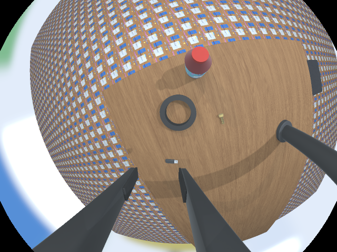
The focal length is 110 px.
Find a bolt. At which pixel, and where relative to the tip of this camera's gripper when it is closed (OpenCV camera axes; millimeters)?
[221,117], offset (172, -75, 205)

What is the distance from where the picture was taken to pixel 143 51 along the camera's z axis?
1049mm

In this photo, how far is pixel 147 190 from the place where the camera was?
5.436 feet

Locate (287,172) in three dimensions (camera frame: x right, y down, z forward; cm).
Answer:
(63.9, 25.2, 33.4)

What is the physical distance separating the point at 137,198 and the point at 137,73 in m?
2.17

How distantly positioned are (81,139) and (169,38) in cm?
202.0

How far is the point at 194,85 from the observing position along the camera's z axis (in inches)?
12.46

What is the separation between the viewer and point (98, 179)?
1854 millimetres

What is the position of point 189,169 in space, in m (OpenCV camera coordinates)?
(0.080, 0.166, 0.406)

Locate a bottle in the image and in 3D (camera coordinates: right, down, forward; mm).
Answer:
[198,57], at (51, -116, 166)

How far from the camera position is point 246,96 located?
0.966 ft

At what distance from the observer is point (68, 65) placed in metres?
1.23

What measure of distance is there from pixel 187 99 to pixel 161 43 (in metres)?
1.06

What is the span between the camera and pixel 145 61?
1081mm

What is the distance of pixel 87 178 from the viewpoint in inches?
77.24

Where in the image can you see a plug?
(171,161)

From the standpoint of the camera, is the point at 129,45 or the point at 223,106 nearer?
the point at 223,106

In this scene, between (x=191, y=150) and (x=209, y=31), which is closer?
(x=191, y=150)

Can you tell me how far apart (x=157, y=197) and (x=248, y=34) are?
5.644ft

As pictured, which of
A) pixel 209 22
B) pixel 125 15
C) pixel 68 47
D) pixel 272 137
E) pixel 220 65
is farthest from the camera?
pixel 68 47
